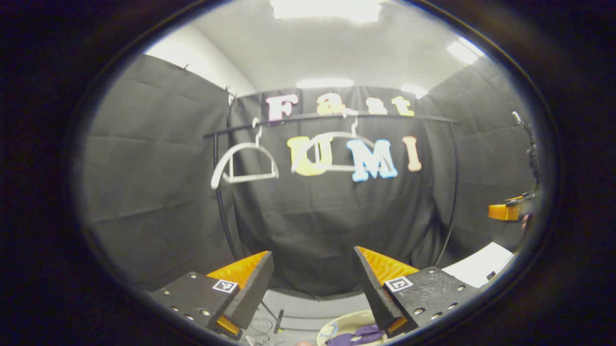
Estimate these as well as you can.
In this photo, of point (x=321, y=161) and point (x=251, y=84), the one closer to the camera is point (x=321, y=161).
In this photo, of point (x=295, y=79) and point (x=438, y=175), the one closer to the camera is point (x=438, y=175).
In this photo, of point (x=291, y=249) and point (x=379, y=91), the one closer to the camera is point (x=291, y=249).
